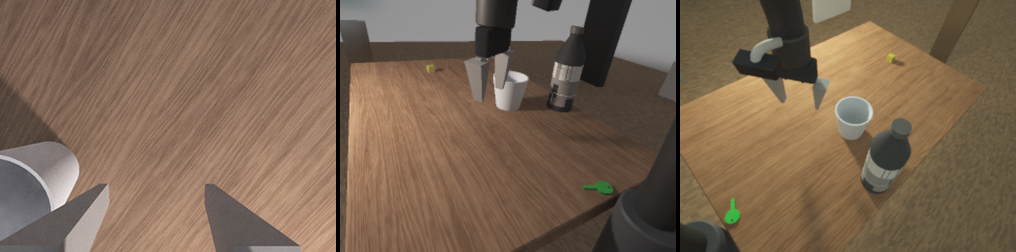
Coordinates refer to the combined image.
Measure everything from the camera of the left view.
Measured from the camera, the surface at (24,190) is 9.3in away.
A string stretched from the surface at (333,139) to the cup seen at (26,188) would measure 13.1in.
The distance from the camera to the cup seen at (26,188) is 9.4in.
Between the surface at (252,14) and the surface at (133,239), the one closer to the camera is the surface at (252,14).
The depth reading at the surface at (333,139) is 9.4in.
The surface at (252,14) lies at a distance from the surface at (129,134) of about 6.7in.
